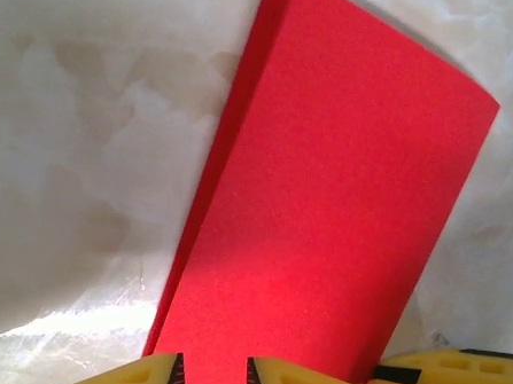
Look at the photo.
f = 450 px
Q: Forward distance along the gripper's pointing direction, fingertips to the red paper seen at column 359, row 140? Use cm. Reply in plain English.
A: The gripper's remaining advance to be level with the red paper seen at column 359, row 140 is 5.9 cm.
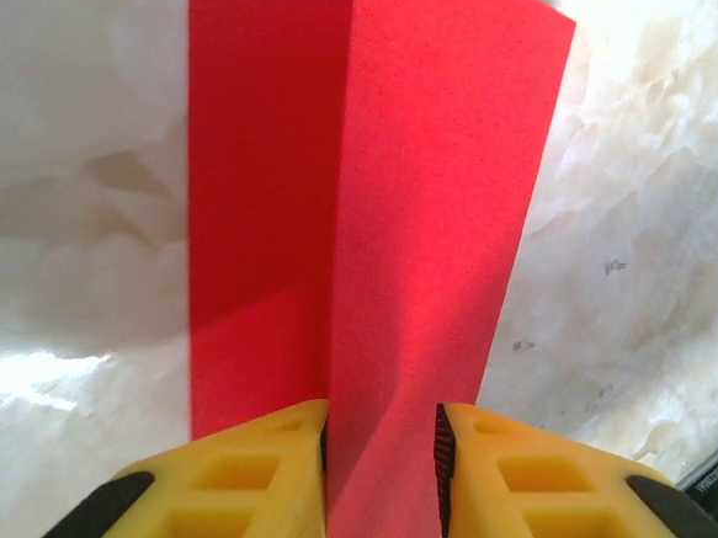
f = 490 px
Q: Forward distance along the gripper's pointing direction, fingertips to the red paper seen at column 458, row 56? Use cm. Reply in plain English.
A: The gripper's remaining advance to be level with the red paper seen at column 458, row 56 is 5.2 cm.
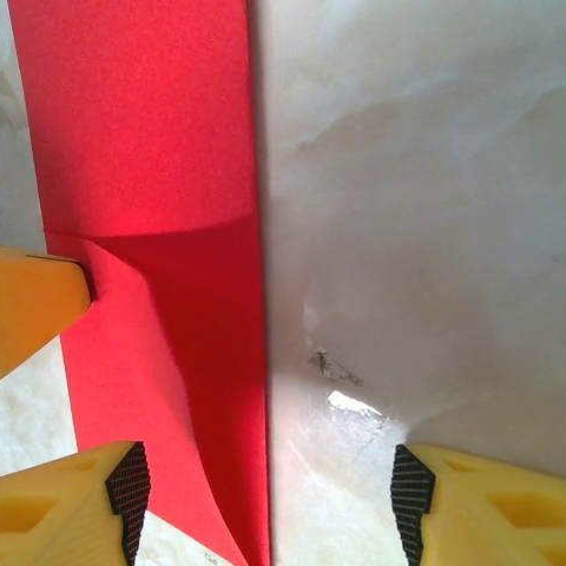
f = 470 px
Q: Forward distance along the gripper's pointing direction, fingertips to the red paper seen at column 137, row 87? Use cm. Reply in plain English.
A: The gripper's remaining advance to be level with the red paper seen at column 137, row 87 is 5.6 cm.
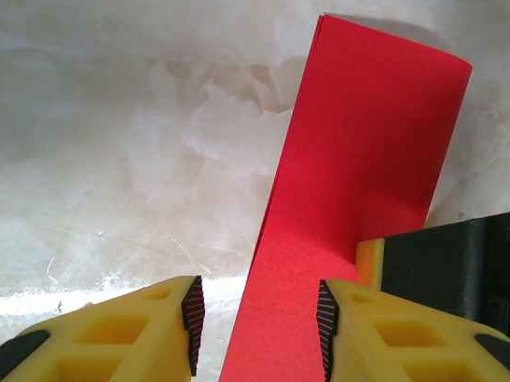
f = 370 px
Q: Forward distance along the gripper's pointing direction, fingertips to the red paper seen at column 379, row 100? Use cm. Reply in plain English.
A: The gripper's remaining advance to be level with the red paper seen at column 379, row 100 is 11.4 cm.
